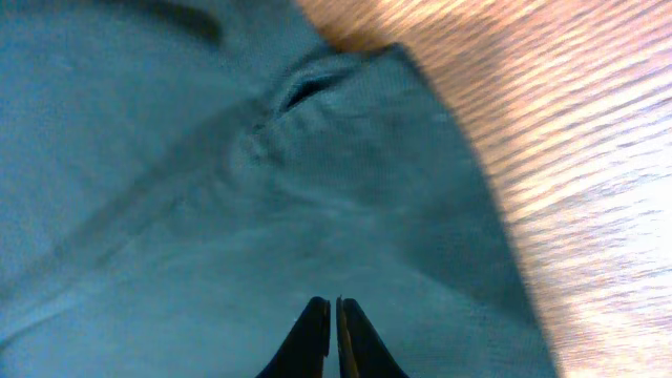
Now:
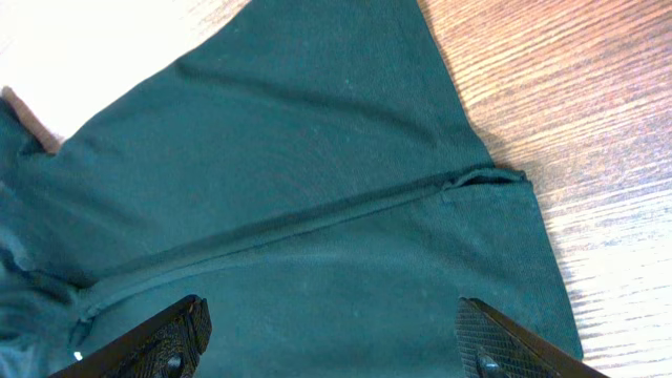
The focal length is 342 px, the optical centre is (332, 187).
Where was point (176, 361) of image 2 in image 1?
on the gripper
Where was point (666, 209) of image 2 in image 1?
out of view
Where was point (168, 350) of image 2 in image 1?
on the gripper
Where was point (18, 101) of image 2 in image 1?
out of view
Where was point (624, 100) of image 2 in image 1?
out of view
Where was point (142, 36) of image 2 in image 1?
out of view
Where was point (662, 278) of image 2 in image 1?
out of view
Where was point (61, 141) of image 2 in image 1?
out of view
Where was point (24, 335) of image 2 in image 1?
out of view
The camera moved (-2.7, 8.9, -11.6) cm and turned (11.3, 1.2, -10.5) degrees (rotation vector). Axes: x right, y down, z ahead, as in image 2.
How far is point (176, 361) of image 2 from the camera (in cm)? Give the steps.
Same point in image 1: it moves with the camera, so can't triangulate
Estimated depth ≈ 7.9 cm
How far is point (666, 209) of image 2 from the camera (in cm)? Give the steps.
Same point in image 1: out of view, so can't triangulate
Estimated depth ≈ 18.1 cm
